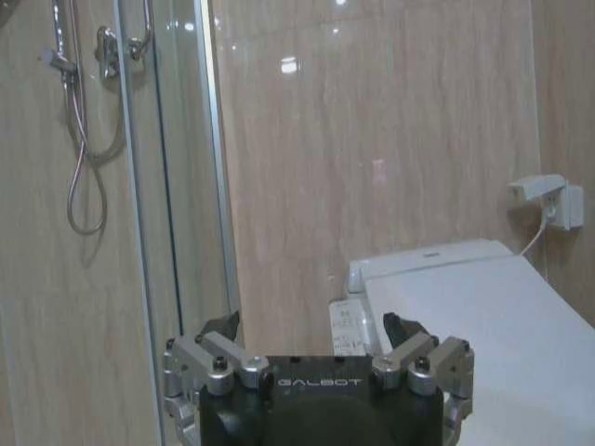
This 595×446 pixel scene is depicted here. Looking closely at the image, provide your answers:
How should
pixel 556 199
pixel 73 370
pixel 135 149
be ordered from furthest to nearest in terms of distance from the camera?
pixel 73 370
pixel 556 199
pixel 135 149

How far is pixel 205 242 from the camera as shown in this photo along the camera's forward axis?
0.91 m

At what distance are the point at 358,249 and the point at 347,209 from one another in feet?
0.36

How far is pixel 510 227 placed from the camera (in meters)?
0.99

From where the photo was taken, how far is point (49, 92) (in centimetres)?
108.2

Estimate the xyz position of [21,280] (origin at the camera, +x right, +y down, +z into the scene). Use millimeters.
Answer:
(-983, 148, 1075)

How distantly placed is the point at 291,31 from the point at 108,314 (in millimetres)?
990

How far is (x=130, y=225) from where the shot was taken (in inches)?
41.83

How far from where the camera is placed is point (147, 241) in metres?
0.59

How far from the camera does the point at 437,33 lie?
3.390 ft

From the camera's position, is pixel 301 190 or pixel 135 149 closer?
pixel 135 149

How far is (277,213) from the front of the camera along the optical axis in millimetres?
1053

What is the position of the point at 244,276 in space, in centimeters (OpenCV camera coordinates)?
(-18.5, 13.3, 104.8)

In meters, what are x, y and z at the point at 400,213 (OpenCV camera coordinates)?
(0.351, -0.031, 1.032)

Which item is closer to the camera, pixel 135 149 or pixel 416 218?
pixel 135 149

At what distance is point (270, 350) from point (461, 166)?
2.638 ft

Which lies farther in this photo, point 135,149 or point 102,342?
point 102,342

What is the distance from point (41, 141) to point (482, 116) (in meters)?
1.55

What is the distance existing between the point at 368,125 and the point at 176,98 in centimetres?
61.9

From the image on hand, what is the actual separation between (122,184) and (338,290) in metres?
0.81

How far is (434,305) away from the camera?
64.5cm

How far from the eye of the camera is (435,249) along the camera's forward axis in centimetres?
81.0

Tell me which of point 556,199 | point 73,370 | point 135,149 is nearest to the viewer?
point 135,149
